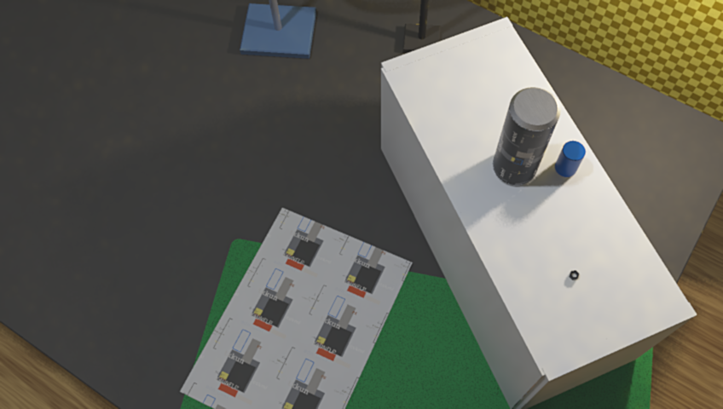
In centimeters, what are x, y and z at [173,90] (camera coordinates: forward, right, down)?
(119.3, -30.4, -18.4)

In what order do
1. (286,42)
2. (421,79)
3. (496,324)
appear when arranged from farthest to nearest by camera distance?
(286,42), (421,79), (496,324)

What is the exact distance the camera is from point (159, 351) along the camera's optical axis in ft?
3.324

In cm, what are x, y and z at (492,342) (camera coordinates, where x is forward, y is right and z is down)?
(92.9, 16.5, 17.4)

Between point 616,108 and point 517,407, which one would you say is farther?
point 616,108

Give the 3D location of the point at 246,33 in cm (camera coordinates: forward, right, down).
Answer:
(121.9, -19.0, -28.3)

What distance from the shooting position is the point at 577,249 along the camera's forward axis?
83.6cm

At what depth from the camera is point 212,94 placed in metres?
1.189

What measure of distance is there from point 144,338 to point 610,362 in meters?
0.615

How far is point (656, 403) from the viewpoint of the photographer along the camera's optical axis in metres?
1.606

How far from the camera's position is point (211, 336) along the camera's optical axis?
101.7 centimetres

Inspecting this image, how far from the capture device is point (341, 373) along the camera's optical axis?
3.253ft

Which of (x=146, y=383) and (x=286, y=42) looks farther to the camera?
(x=286, y=42)

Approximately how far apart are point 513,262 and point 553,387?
0.521 ft

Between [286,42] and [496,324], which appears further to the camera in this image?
[286,42]

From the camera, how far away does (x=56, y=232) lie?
1092 mm

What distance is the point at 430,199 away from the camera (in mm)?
959

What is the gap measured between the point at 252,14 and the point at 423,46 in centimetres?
29.1

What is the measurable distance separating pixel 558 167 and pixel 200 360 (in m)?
0.535

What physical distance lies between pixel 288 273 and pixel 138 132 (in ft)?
1.124

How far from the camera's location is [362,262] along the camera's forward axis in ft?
3.469

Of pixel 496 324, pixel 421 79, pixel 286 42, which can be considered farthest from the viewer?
pixel 286 42

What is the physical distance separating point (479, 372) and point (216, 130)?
0.544 metres
